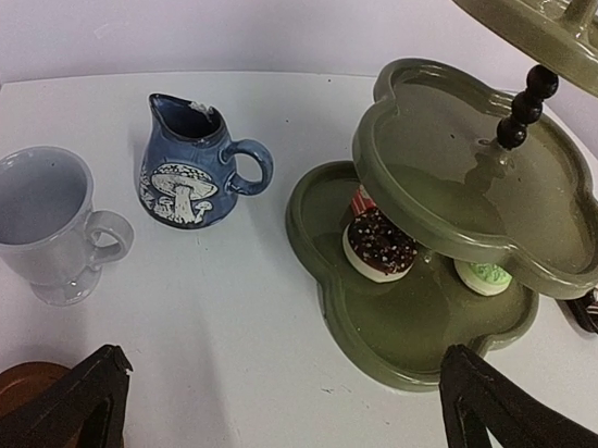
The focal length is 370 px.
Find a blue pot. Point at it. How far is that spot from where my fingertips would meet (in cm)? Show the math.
Where the fingertips would meet: at (285, 371), depth ~ 9.3 cm
Blue pot: at (191, 184), depth ~ 28.8 cm
Ahead = object depth - fingertip depth = 28.8 - 9.3 = 19.5 cm
Right of the fingertips ~ -7.5 cm
Down from the fingertips ~ -5.0 cm
Straight-line distance = sqrt(ahead**2 + right**2 + down**2) = sqrt(19.5**2 + (-7.5)**2 + (-5.0)**2) = 21.5 cm
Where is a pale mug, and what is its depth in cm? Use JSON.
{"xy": [32, 213], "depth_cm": 22.6}
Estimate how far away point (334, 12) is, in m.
0.508
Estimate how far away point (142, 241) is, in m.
0.295
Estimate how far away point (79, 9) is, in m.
0.391
